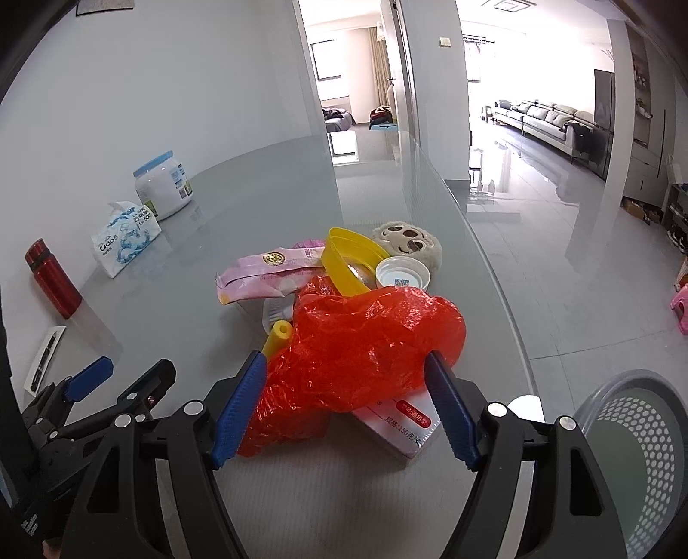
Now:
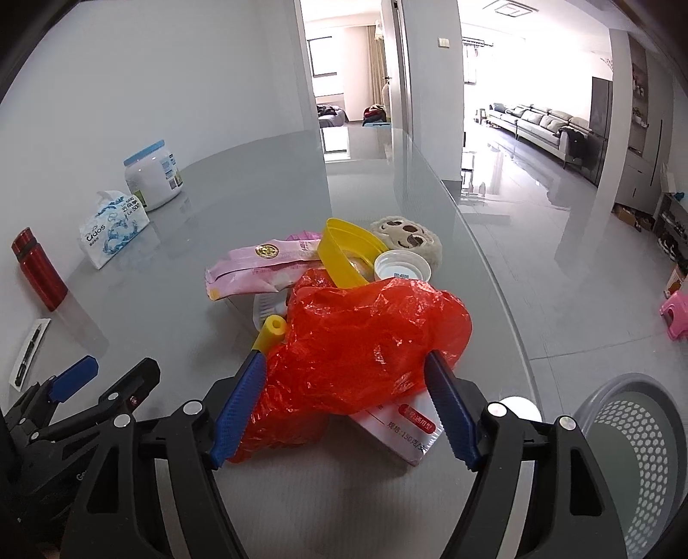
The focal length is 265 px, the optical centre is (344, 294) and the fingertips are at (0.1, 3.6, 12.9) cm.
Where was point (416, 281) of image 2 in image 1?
[410, 288]
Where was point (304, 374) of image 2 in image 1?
[306, 374]
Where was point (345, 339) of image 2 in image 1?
[343, 341]
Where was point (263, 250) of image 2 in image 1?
[270, 257]
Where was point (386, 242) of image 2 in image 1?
[387, 249]
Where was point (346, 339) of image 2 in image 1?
[344, 341]
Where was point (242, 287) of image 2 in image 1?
[251, 292]
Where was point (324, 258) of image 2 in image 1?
[327, 266]
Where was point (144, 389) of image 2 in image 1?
[161, 389]
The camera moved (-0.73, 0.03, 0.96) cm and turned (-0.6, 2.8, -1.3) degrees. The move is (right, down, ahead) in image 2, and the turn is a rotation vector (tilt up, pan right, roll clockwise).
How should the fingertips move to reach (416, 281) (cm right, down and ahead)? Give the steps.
Match in image 1: (410, 288)
Lens distortion: too large to triangulate
Depth ≈ 12.4 cm
Right of the camera = (x - centre x) × depth / focal length = (416 - 344) × 12.4 / 265 = 3.4 cm
Down from the camera = (y - centre y) × depth / focal length = (281 - 294) × 12.4 / 265 = -0.6 cm
Offset = (right, down, depth) - fingertips = (3.4, -0.6, 12.4) - (0.1, 3.6, 12.9) = (3.3, -4.2, -0.5) cm
Between the fingers? no
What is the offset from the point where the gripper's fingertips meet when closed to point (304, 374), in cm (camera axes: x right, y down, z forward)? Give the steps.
Match in image 1: (306, 374)
Lens distortion: small
With the camera's turn undone = (306, 374) rotated by (0.6, -2.8, 1.3) degrees = (291, 371)
Shift in x = 291 - 304 = -13 px
Pixels from centre = 291 - 344 = -53 px
Depth = (focal length × move right - pixels from centre × move ahead) / shift = (265 × (-0.73) - (-53) × 0.96) / (-13) = (-193.45 - (-50.88)) / (-13) = -142.57 / (-13) = 11.0 cm
Right of the camera = (x - centre x) × depth / focal length = (304 - 344) × 11.0 / 265 = -1.7 cm
Down from the camera = (y - centre y) × depth / focal length = (374 - 294) × 11.0 / 265 = 3.3 cm
Offset = (right, down, depth) - fingertips = (-1.7, 3.3, 11.0) - (0.1, 3.6, 12.9) = (-1.8, -0.3, -1.9) cm
Between the fingers? yes
